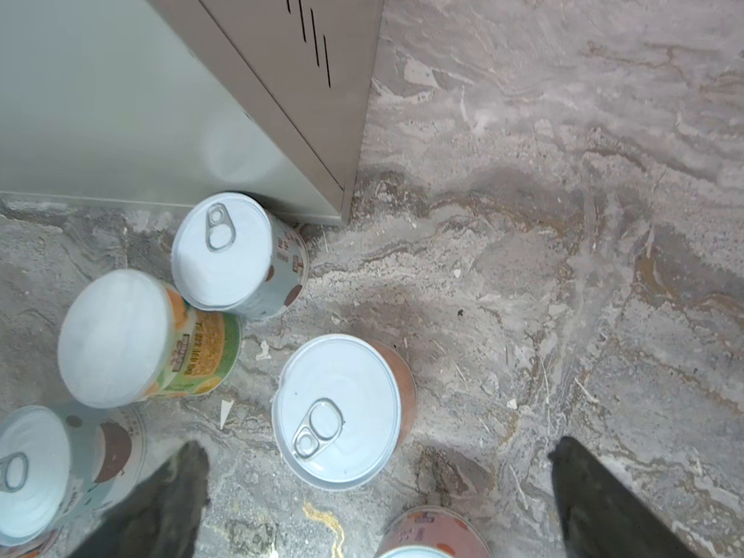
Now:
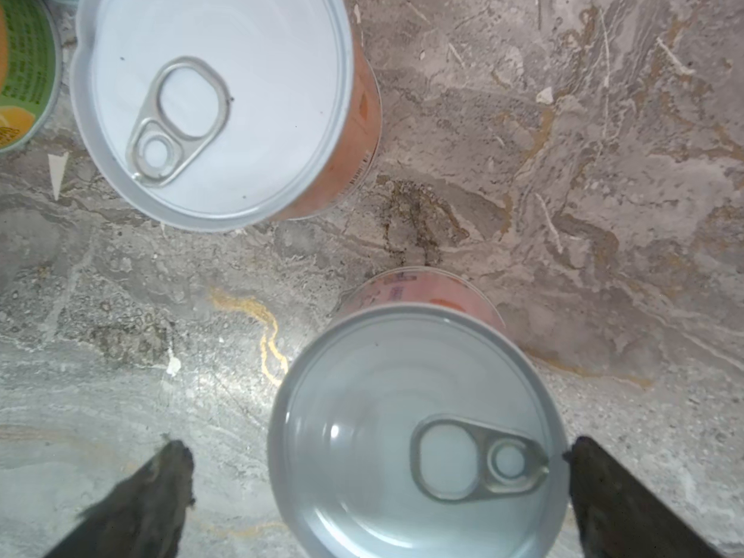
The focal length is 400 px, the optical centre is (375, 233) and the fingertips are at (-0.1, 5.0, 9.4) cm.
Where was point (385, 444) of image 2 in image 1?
out of view
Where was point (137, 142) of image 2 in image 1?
[297, 436]
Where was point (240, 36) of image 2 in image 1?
[351, 393]
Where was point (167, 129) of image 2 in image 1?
[312, 432]
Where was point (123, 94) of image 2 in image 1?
[293, 411]
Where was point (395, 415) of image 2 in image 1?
out of view
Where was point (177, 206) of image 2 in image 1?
[311, 471]
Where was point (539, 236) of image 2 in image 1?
[512, 495]
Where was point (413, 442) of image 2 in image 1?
out of view
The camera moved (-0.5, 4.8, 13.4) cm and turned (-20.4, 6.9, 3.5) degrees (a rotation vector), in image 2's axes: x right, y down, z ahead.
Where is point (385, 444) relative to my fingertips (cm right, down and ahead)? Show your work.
Same point in image 1: out of view, so can't triangulate
Depth by eye ≈ 10.2 cm
Right of the camera ≈ 0.3 cm
Down from the camera ≈ 5.1 cm
Offset = (right, down, depth) - fingertips = (0.3, 5.1, 10.2) - (-0.1, 5.0, 9.4) = (0.4, 0.1, 0.8) cm
Would closing now pinch that exact spot? maybe
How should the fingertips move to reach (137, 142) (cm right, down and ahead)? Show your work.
Same point in image 1: (297, 436)
Lens distortion: small, but non-square pixels can throw off triangulation
Depth by eye ≈ 10.5 cm
Right of the camera ≈ -6.2 cm
Down from the camera ≈ -2.2 cm
Offset = (right, down, depth) - fingertips = (-6.2, -2.2, 10.5) - (-0.1, 5.0, 9.4) = (-6.1, -7.2, 1.1) cm
Would closing now pinch that exact spot? no
